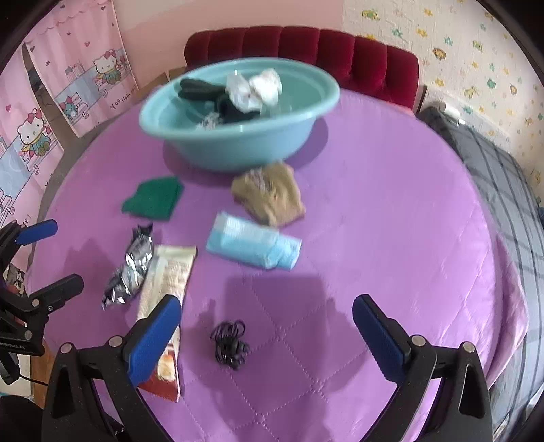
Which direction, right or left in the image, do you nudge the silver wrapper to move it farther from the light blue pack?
left

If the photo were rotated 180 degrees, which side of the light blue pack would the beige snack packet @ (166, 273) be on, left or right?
right

